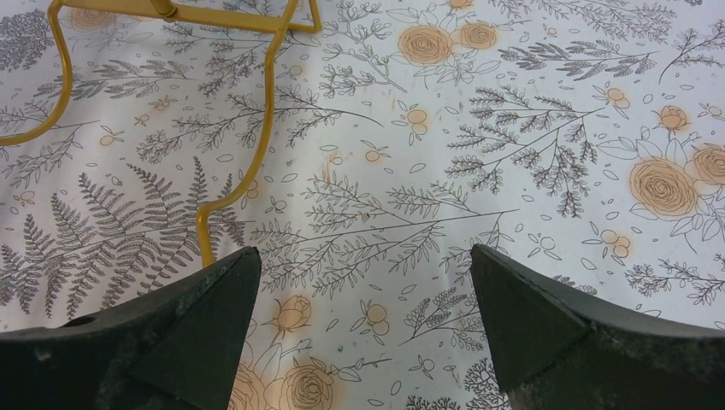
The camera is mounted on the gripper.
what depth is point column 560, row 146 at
about 23.7 centimetres

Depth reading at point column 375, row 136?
about 24.2 centimetres

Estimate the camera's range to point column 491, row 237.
about 21.4 centimetres

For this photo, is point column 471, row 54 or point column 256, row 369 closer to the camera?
point column 256, row 369

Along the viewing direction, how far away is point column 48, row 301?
about 20.3 centimetres

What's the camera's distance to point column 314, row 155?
about 23.7 centimetres

